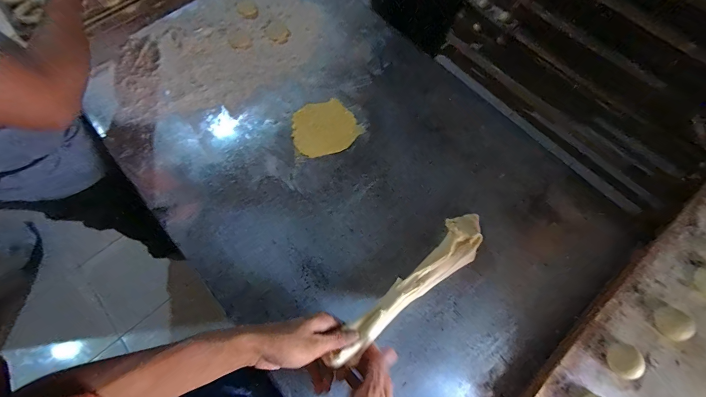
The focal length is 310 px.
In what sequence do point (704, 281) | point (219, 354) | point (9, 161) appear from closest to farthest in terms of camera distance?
point (219, 354) < point (704, 281) < point (9, 161)

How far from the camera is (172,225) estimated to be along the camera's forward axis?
53.1 cm

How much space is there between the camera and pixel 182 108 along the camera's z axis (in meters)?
0.618

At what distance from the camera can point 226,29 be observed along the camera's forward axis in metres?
0.700

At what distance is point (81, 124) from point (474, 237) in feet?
2.525

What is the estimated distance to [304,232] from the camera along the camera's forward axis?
0.529m

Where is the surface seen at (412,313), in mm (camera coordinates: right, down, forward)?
(94, 181, 483)

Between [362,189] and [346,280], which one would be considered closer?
[346,280]

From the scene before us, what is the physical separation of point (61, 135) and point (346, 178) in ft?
1.819

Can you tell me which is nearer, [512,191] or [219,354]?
[219,354]

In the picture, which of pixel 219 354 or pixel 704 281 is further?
pixel 704 281

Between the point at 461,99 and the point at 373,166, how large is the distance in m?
0.233

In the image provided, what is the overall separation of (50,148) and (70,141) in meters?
0.033

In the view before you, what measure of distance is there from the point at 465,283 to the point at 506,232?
0.390 ft

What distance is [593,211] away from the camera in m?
0.543

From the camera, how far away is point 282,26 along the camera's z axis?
0.705 m

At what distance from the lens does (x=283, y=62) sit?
66.5 centimetres

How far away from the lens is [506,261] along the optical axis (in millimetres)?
518

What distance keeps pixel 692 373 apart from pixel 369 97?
0.661 meters

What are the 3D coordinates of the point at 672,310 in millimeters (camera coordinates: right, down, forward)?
(464, 163, 446)

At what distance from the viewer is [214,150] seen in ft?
1.910

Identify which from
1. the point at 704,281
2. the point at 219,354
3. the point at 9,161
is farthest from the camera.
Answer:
the point at 9,161

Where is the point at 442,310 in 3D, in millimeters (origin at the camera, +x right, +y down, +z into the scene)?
(142, 176, 485)
